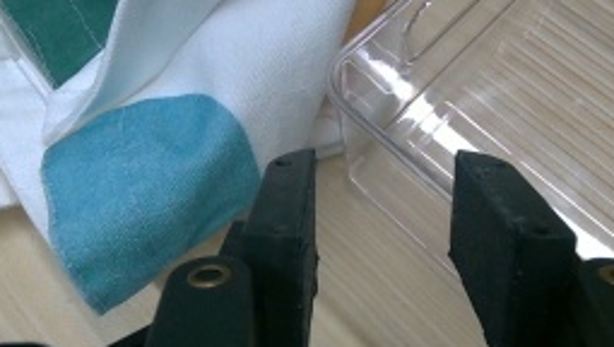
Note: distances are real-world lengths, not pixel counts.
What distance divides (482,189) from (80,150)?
0.407 ft

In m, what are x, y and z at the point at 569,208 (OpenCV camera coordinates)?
(0.099, 0.013, 0.191)

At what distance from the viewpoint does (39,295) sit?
20.9 cm

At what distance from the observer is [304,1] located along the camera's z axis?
0.152m

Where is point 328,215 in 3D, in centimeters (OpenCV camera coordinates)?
(0.9, 1.6, 20.3)

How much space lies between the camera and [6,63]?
0.213 meters

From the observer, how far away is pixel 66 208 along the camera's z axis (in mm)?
152

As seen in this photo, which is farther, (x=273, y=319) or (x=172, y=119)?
(x=172, y=119)

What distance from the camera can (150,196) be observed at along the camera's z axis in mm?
151

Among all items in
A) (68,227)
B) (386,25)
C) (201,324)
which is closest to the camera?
(201,324)

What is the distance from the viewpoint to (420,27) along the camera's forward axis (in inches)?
8.85

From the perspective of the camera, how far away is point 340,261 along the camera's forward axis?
197 mm

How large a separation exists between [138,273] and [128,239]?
0.014 metres

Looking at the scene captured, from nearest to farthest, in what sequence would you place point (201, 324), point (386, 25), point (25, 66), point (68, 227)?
1. point (201, 324)
2. point (68, 227)
3. point (386, 25)
4. point (25, 66)

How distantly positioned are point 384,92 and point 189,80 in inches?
3.13

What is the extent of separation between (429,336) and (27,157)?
0.517 feet

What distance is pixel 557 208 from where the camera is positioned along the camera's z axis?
19.2 centimetres

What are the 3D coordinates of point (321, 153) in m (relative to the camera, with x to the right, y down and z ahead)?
(0.006, -0.008, 0.201)

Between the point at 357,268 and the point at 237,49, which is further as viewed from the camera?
the point at 357,268

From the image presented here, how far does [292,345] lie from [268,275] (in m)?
0.012

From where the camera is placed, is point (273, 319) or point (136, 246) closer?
point (273, 319)

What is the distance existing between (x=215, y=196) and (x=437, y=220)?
8.6 cm

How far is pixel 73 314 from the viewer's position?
0.205m
